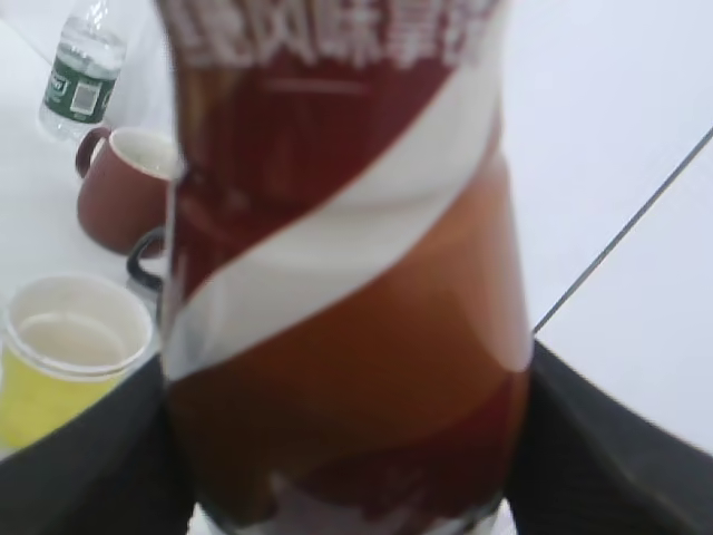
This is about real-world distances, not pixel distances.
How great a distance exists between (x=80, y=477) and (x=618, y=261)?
38.6 cm

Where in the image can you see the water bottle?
(81, 69)

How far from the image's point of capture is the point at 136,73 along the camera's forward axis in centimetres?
65.0

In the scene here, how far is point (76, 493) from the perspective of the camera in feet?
0.209

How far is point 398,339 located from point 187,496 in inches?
2.21

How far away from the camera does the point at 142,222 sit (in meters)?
0.449

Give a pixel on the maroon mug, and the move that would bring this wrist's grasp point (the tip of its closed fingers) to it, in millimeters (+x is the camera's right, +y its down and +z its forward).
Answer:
(124, 190), offset (-184, -70, 312)

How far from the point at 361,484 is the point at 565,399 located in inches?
1.34

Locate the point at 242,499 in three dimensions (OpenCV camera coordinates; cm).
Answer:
(-1.6, 3.5, 7.7)

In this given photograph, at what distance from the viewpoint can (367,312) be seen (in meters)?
0.067

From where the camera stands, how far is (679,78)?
35.1 centimetres

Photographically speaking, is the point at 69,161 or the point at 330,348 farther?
the point at 69,161

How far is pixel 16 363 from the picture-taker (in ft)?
0.845

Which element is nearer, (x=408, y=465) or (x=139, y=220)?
(x=408, y=465)

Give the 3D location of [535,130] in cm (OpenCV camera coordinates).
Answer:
(12.9, -8.5, 40.1)

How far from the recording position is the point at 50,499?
62 millimetres

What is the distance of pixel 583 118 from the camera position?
0.383 metres

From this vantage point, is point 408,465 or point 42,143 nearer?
point 408,465

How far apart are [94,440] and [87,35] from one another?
535mm

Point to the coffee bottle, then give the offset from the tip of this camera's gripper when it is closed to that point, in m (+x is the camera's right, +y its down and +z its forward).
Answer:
[347, 280], offset (0.000, -0.021, -0.055)
